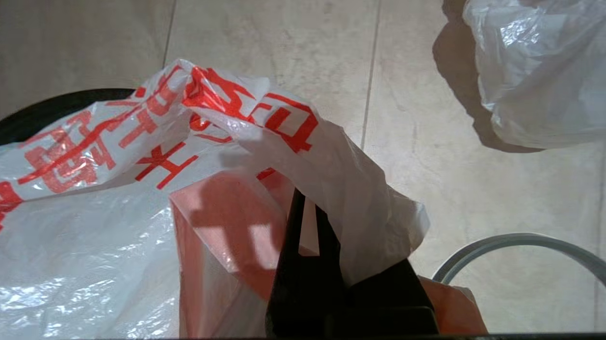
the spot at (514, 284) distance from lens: 38.2 cm
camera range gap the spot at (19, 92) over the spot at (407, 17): 8.6 cm
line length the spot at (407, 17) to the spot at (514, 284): 37.4 cm
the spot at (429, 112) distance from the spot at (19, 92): 64.2 cm
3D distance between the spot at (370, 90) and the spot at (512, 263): 28.5 cm
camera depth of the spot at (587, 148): 38.6 cm
